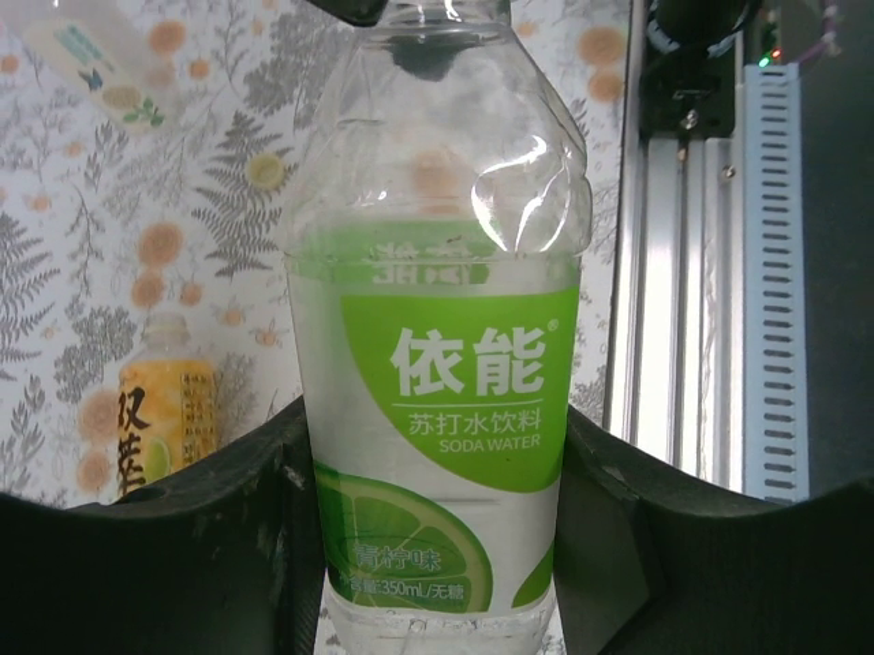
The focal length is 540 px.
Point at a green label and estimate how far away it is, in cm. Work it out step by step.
Pixel: (466, 371)
Edge pixels: (373, 395), (567, 389)
Apparent span = √((567 − 373)² + (395 − 389)²) = 194 px
Real span ≈ 3.5 cm
Distance = focal length × real span ÷ apparent span = 540 × 3.5 ÷ 194 = 9.7 cm
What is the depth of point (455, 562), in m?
0.105
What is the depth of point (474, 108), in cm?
8.5
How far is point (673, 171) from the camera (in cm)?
41.3
